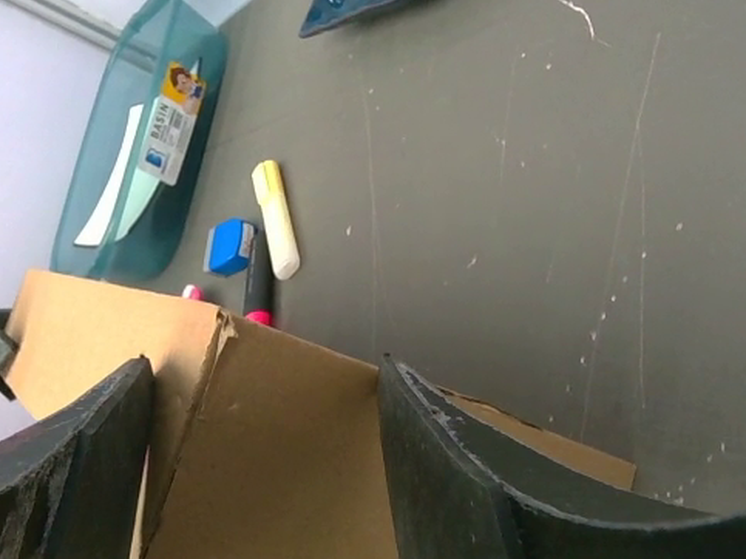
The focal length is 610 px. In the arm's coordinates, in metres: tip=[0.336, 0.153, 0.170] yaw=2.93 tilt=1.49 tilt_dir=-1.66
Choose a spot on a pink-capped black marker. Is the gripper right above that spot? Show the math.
Pink-capped black marker: at (258, 298)
Spot straight below the gripper: (269, 371)
Gap right in the image ≈ -0.212 m
Gap up in the image ≈ 0.171 m
Image right, in the arm's axes = (cos(yaw), sin(yaw)) = (cos(2.93), sin(2.93)) = (-0.978, 0.210)
Image up, in the arm's axes = (-sin(yaw), cos(yaw)) = (-0.210, -0.978)
Move = gap right × image right + gap up × image up = -0.212 × (-0.978, 0.210) + 0.171 × (-0.210, -0.978) = (0.171, -0.212) m
Goal = tip + move = (0.336, 0.153) + (0.171, -0.212) = (0.507, -0.059) m
Distance to move = √(0.171² + (-0.212)²) = 0.272 m
Lined up (within 0.02 m)? 0.272 ≥ 0.02, so no
